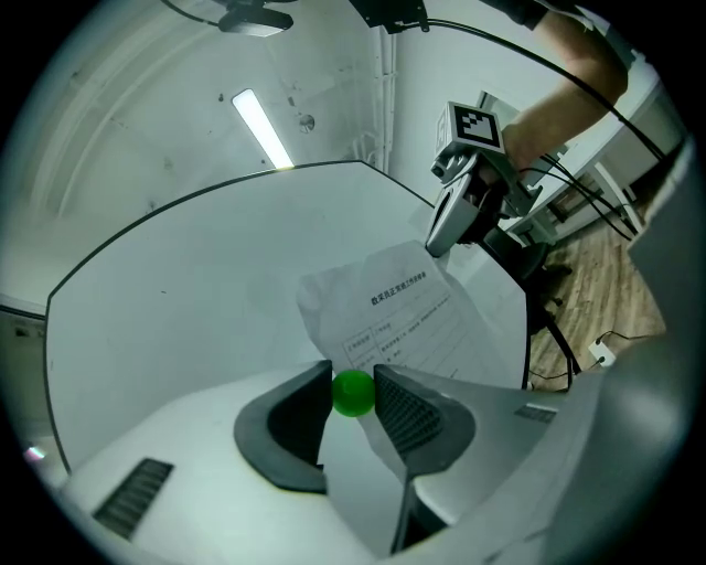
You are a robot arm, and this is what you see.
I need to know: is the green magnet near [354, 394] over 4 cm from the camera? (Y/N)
Y
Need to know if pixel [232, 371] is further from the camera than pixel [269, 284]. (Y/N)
N
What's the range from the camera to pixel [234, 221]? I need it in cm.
27.1
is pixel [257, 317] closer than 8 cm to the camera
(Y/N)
N
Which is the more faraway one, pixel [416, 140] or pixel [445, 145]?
pixel [416, 140]
